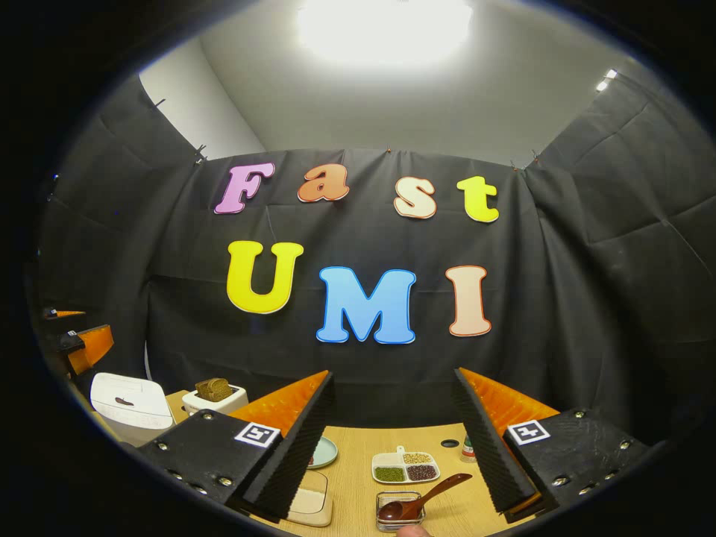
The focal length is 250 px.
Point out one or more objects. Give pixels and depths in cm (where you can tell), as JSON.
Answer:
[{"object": "table", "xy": [353, 477]}, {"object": "toaster", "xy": [214, 399], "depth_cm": 45.7}, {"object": "rice cooker", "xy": [131, 406]}, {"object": "small clear holder", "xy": [387, 498]}, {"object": "pale round plate", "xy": [324, 452]}]

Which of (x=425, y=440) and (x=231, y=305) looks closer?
(x=425, y=440)

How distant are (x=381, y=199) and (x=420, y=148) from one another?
174.2cm

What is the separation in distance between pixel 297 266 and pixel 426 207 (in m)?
0.604

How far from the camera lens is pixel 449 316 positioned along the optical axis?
33.13 inches

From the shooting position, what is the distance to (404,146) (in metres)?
2.267

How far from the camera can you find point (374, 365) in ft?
2.668

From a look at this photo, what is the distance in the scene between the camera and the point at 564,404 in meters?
0.439

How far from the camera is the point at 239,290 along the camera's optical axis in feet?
2.948

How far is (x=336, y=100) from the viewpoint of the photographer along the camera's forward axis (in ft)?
5.881

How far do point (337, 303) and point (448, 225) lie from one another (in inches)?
22.92

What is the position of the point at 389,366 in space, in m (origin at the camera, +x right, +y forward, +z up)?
(0.106, 0.807, -0.405)

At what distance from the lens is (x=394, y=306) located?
2.856ft

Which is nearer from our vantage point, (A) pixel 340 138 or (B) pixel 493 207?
(B) pixel 493 207

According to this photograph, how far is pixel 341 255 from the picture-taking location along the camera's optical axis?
94.1 centimetres

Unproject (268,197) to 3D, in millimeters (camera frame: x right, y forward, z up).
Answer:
(-425, 1028, 372)

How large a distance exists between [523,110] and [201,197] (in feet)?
8.480
